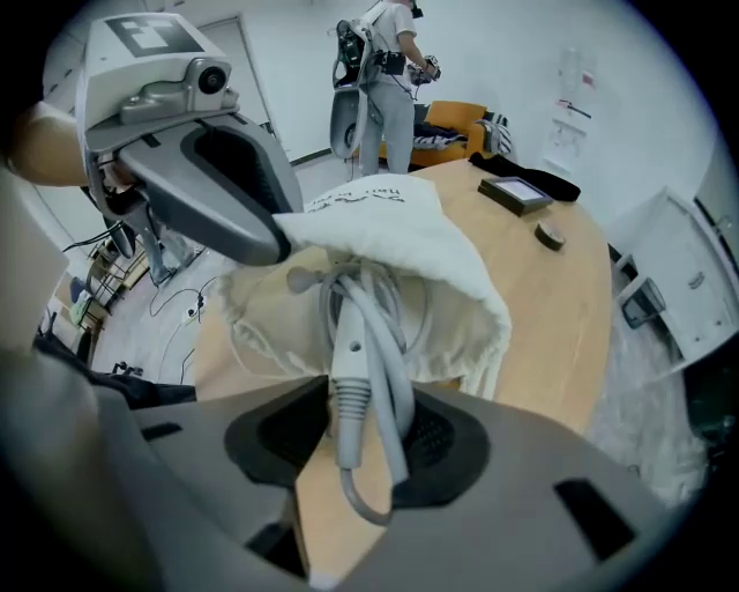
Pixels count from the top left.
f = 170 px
Given the spot at x=441, y=160 and the spot at x=471, y=217, return the one closer to the camera. Tell me briefly.
The spot at x=471, y=217, by the look of it.

Between the spot at x=349, y=178 and the spot at x=471, y=217, how far is it? Round it. Answer in a sentence.
They're about 1.80 meters apart.

Which is farther from the spot the photo was taken from, the spot at x=285, y=204 or the spot at x=497, y=157? Tell me briefly.
Farther: the spot at x=497, y=157

